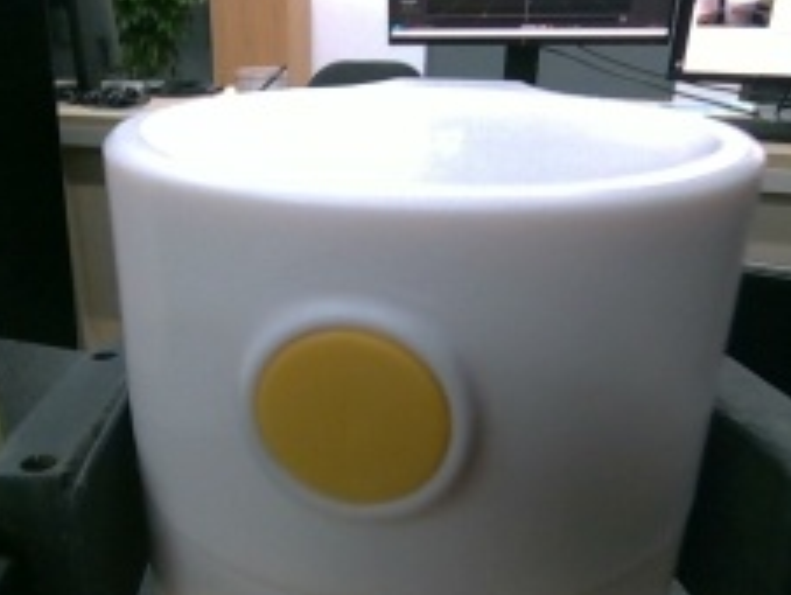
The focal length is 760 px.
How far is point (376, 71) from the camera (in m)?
2.401
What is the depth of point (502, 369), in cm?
5.6
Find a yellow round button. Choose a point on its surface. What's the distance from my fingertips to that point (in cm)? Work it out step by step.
Where the fingertips would meet: at (390, 380), depth: about 11.2 cm
Yellow round button: at (351, 397), depth: about 5.7 cm
Ahead = object depth - fingertip depth = 5.7 - 11.2 = -5.5 cm
Right of the fingertips: about -0.7 cm
Down from the fingertips: about -0.2 cm
Straight-line distance = sqrt(ahead^2 + right^2 + down^2) = sqrt((-5.5)^2 + (-0.7)^2 + (-0.2)^2) = 5.5 cm
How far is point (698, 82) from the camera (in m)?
1.483
